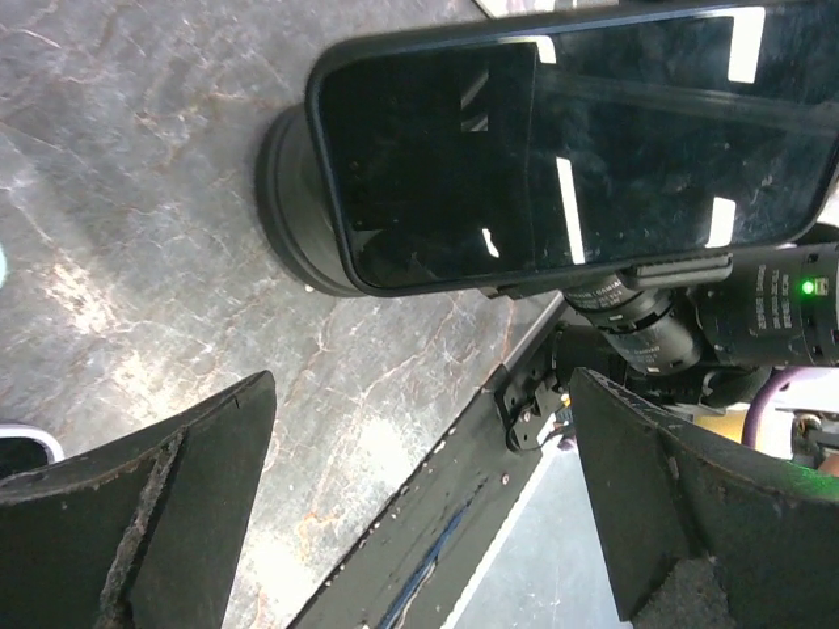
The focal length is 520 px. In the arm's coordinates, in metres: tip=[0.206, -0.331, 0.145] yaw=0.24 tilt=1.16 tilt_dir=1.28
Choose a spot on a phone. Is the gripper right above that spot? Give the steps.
Phone: at (578, 144)
Spot straight below the gripper: (205, 363)
Offset right in the image ≈ 0.014 m
Offset up in the image ≈ 0.063 m
Image right, in the arm's axes = (cos(yaw), sin(yaw)) = (cos(0.24), sin(0.24)) = (0.971, 0.238)
Image up, in the arm's axes = (-sin(yaw), cos(yaw)) = (-0.238, 0.971)
Move = offset right · image right + offset up · image up = 0.014 · (0.971, 0.238) + 0.063 · (-0.238, 0.971) = (-0.001, 0.065) m
Target = tip + move = (0.206, -0.331) + (-0.001, 0.065) = (0.205, -0.266) m
Length of the move = √((-0.001)² + 0.065²) = 0.065 m
Lined up (within 0.02 m)? 0.065 ≥ 0.02, so no
